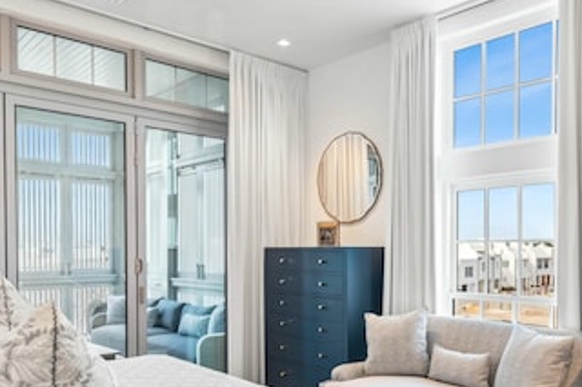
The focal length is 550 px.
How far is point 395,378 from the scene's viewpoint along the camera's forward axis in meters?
3.18

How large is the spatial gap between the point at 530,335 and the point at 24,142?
3333mm

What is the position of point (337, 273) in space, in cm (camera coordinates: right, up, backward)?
(34, -57, -388)

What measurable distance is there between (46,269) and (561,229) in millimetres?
3269

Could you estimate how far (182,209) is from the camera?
4.56 meters

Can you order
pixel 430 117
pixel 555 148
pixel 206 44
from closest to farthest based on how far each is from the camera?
pixel 555 148, pixel 430 117, pixel 206 44

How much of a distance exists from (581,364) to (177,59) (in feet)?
11.6

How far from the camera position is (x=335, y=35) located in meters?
4.19

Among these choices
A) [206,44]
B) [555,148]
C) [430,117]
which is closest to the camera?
[555,148]

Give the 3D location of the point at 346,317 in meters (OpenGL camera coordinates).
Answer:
(0.40, -0.87, -3.79)

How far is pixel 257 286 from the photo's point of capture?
4.58 m

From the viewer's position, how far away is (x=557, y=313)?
3.01 m

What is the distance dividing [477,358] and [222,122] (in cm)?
284

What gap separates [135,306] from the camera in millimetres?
4153

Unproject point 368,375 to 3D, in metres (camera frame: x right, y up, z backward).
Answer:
(0.49, -1.14, -3.35)

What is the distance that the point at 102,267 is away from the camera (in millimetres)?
4082

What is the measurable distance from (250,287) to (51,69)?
2102 mm

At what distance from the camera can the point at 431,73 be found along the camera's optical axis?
3.81 m

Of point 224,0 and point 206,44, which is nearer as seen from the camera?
point 224,0

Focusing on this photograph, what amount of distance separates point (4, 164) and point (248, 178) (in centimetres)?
168

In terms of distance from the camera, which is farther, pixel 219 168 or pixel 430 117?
pixel 219 168

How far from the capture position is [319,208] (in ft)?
15.8

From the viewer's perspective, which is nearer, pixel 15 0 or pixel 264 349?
pixel 15 0
